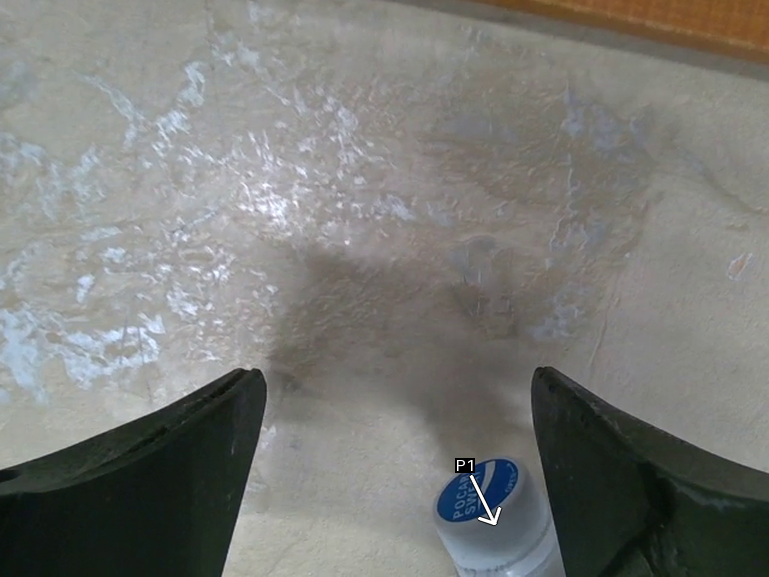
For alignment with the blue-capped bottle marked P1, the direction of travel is right.
